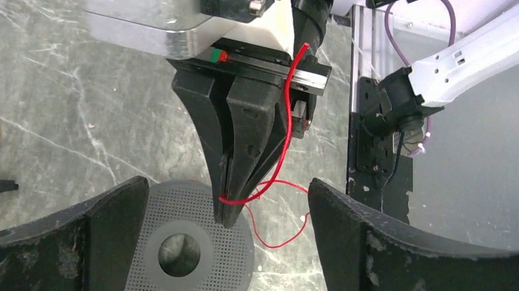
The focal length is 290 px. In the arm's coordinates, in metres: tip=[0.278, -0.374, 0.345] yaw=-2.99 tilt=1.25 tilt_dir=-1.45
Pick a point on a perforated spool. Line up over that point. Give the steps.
Perforated spool: at (179, 213)
Spot straight below the gripper: (221, 198)
Gap right in the picture ≈ -0.045 m
Gap up in the picture ≈ 0.019 m, ignoring height (the point only appears below the landing spot because of the viewpoint)
Picture right, in the arm's axes = (cos(yaw), sin(yaw)) = (cos(-2.99), sin(-2.99)) = (-0.989, -0.151)
Picture up, in the arm's axes = (-sin(yaw), cos(yaw)) = (0.151, -0.989)
Move = gap right × picture right + gap up × picture up = -0.045 × (-0.989, -0.151) + 0.019 × (0.151, -0.989) = (0.047, -0.012) m
Goal = tip + move = (0.278, -0.374) + (0.047, -0.012) = (0.325, -0.386) m
Distance to move = √(0.047² + (-0.012)²) = 0.049 m
Lined up before moving (within 0.02 m)? 0.049 ≥ 0.02, so no
